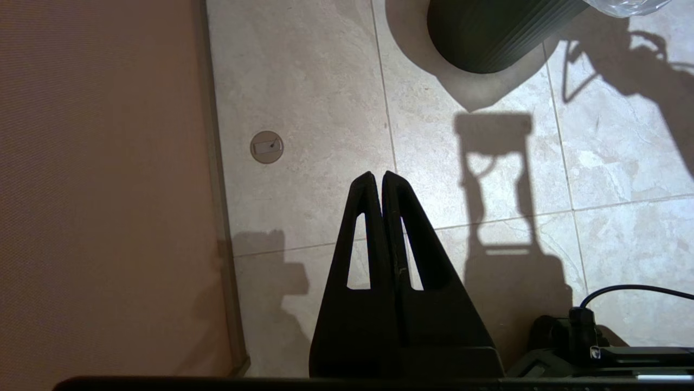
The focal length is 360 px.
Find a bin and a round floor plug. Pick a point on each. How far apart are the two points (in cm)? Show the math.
Bin: at (488, 37), depth ≈ 52.1 cm
Round floor plug: at (267, 147), depth ≈ 63.0 cm
Gap across the image ≈ 37.7 cm
Depth gap = 63.0 − 52.1 = 10.9 cm
Distance = √(gap across the image² + depth gap²) = √(37.7² + 10.9²) = 39.2 cm
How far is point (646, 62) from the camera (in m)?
0.648
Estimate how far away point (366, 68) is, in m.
0.643
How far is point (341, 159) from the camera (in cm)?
63.1
